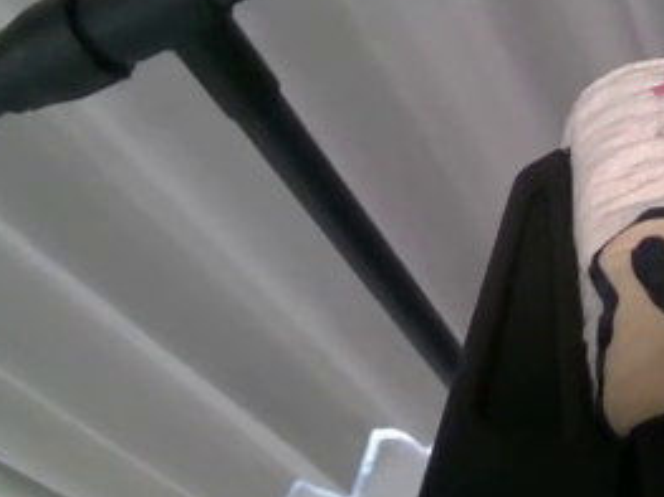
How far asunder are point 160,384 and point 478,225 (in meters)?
0.549

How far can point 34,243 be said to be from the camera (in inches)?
43.89

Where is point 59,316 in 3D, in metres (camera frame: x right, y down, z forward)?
(-0.358, 0.090, 1.220)

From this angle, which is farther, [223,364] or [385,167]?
[223,364]

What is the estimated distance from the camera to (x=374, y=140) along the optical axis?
3.456 feet

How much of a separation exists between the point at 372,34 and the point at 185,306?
50.5 centimetres

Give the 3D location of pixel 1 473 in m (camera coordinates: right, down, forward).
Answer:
(-0.505, 0.350, 1.447)

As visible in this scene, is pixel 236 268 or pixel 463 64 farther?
pixel 236 268

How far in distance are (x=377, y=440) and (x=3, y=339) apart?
641mm

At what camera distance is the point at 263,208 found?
113.4 cm

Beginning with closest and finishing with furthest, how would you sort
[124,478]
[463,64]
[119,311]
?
[463,64] < [119,311] < [124,478]

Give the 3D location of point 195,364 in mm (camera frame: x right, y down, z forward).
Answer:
(-194, 171, 1307)

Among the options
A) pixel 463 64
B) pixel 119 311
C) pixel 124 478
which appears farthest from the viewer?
pixel 124 478

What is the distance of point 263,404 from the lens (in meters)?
1.390

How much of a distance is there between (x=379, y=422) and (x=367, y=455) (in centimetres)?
7.8

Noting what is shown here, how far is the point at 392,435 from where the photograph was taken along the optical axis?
1.519 m

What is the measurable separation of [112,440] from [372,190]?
607 mm

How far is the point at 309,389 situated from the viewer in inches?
55.79

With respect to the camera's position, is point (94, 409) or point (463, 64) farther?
point (94, 409)

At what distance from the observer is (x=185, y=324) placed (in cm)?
126.1

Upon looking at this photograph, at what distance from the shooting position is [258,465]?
1509mm

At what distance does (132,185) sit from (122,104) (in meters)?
0.133

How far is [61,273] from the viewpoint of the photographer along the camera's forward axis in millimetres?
1157
